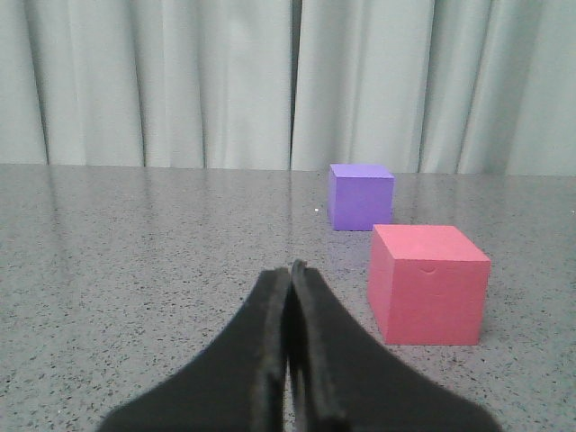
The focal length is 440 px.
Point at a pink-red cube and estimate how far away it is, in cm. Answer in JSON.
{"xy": [427, 283], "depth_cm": 27.4}
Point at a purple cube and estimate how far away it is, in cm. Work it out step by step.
Location: (360, 196)
Endpoints: (361, 164), (361, 230)
Apparent span = 230 - 164 = 66 px
Physical span ≈ 7.5 cm
Depth = focal length × physical span / apparent span = 440 × 7.5 / 66 = 50.0 cm
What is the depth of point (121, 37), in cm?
65.2
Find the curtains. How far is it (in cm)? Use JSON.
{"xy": [162, 81], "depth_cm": 68.3}
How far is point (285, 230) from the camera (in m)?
0.471
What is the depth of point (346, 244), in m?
0.441
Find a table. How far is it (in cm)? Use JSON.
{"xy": [135, 269], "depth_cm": 37.9}
